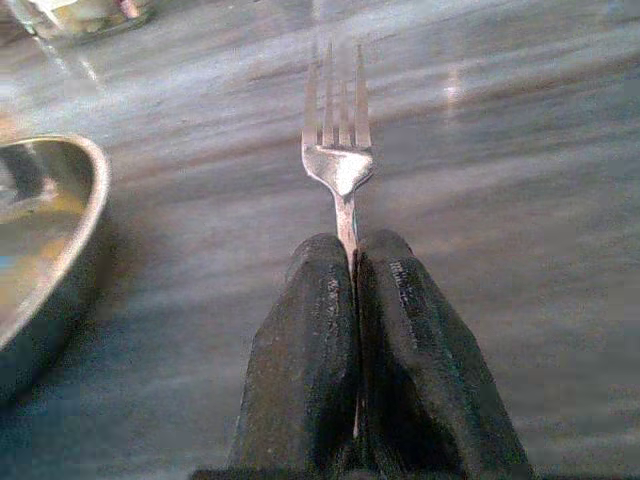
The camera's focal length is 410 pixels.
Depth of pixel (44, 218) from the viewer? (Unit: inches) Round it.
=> Roughly 7in.
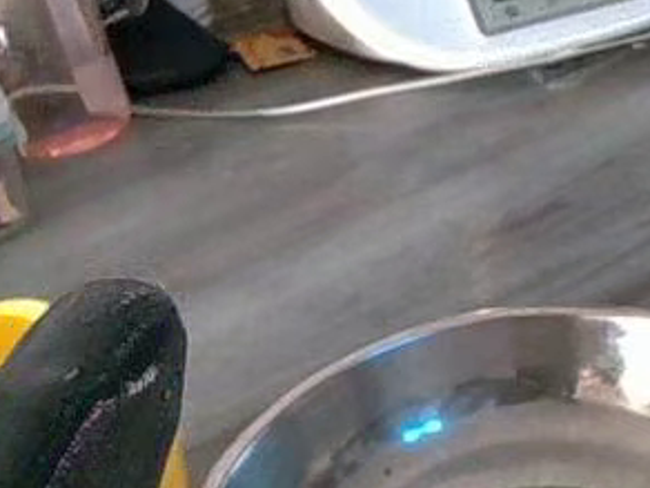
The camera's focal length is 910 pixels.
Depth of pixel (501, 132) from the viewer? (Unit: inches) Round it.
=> Roughly 18in.
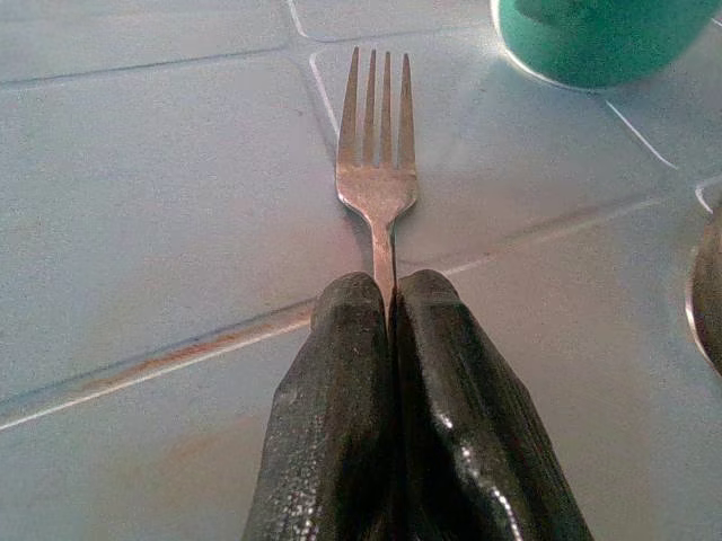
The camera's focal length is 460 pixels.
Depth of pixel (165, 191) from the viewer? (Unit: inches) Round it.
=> Roughly 5in.
